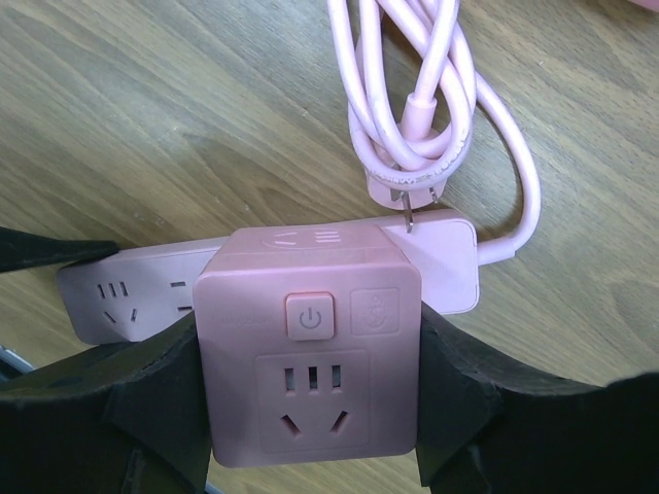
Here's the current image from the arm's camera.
greater camera distance (the pink cube adapter located at (310,341), pixel (451,44)) - pixel (451,44)
pixel (335,326) observed depth - 4.1 inches
closer to camera (pixel (160,336) vs pixel (552,262)) - pixel (160,336)
pixel (341,195) distance from lens - 7.8 inches
measured depth of pixel (583,146) - 7.1 inches
pixel (283,69) camera depth - 7.2 inches
